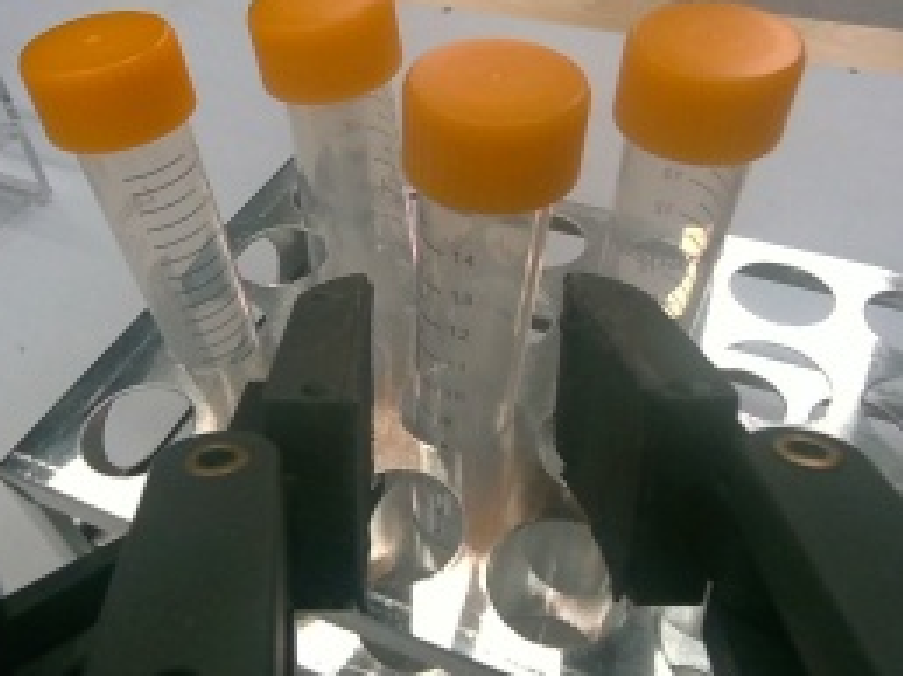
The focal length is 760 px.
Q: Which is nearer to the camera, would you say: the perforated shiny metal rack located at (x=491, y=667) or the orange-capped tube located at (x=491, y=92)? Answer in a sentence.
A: The nearer to the camera, of the perforated shiny metal rack located at (x=491, y=667) and the orange-capped tube located at (x=491, y=92), is the orange-capped tube.
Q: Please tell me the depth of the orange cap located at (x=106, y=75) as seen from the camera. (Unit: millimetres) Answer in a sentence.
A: The orange cap located at (x=106, y=75) lies at roughly 95 millimetres from the camera.
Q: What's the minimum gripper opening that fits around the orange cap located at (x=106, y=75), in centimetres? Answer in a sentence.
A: Edge to edge, the orange cap located at (x=106, y=75) spans 1.9 centimetres.
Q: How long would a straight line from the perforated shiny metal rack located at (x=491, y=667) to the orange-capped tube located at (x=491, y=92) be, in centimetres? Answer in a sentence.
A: distance from the perforated shiny metal rack located at (x=491, y=667) to the orange-capped tube located at (x=491, y=92) is roughly 6.9 centimetres
